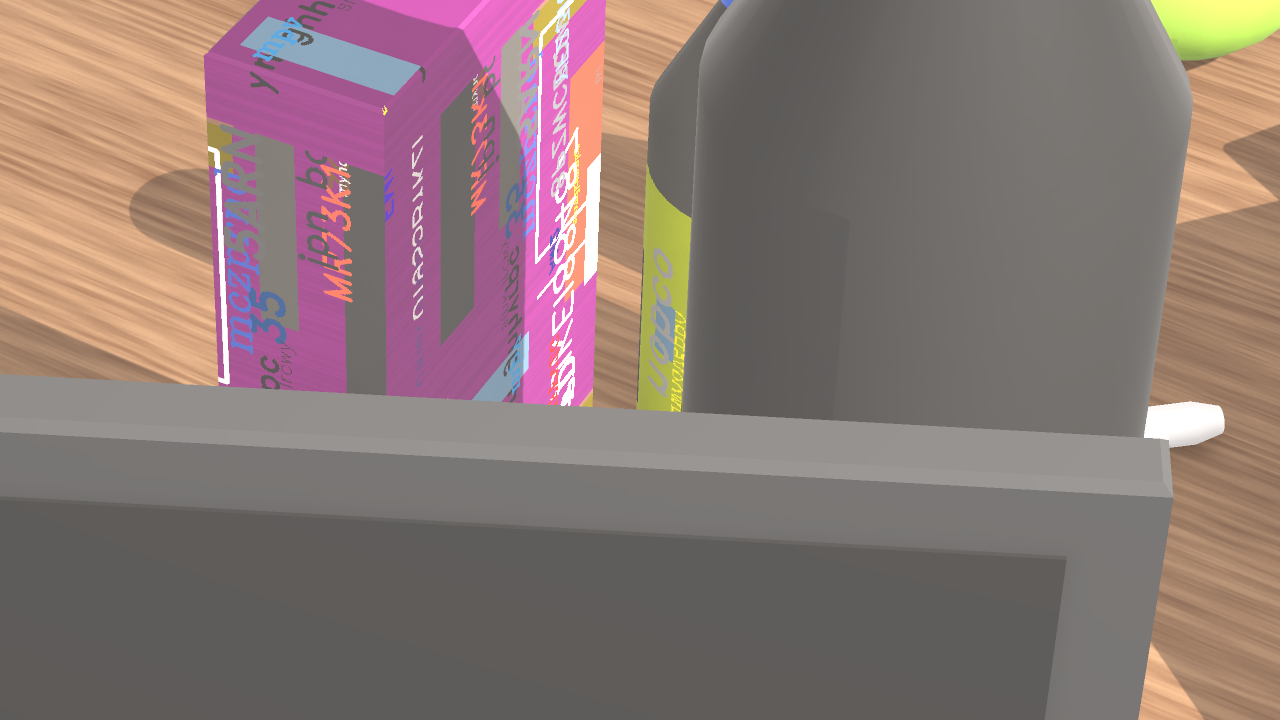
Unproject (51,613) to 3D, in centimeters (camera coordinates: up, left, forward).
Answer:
(-2.4, 5.6, 38.5)

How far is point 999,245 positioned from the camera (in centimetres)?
68.7

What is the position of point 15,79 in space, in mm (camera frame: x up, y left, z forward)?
(76, 170, 1100)

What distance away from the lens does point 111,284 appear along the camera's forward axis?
1034 mm

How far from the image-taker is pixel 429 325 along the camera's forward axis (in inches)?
32.47

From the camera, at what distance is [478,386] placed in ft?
2.83

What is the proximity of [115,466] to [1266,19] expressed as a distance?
2.495 ft

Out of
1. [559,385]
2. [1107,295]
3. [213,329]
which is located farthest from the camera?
[213,329]

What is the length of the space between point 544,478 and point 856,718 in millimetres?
42

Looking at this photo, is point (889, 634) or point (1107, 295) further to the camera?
point (1107, 295)

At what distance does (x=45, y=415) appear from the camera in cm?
37.2

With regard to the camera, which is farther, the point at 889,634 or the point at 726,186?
the point at 726,186

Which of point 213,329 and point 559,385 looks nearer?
point 559,385

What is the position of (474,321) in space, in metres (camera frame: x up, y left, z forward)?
(0.008, 0.035, 0.847)

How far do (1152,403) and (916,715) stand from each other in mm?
632

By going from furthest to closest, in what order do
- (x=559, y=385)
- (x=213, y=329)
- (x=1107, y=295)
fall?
(x=213, y=329) > (x=559, y=385) > (x=1107, y=295)

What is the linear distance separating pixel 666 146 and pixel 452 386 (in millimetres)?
96

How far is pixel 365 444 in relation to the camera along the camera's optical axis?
0.37 m

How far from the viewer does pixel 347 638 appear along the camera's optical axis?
386 millimetres

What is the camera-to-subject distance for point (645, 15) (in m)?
1.13

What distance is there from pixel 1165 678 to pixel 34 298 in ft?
1.00

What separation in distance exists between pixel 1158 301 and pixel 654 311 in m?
0.23

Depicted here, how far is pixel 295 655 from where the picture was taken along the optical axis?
0.39 metres
